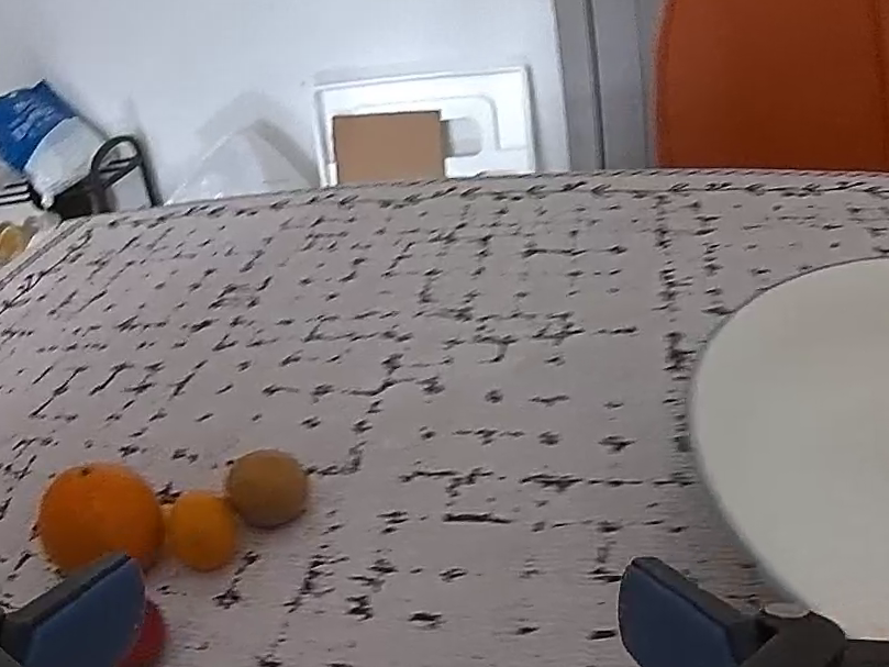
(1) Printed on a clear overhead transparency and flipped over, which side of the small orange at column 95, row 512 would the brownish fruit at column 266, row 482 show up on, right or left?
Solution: left
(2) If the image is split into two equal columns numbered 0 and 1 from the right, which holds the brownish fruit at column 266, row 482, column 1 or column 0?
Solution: column 1
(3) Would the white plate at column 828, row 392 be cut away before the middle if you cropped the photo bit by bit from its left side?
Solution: no
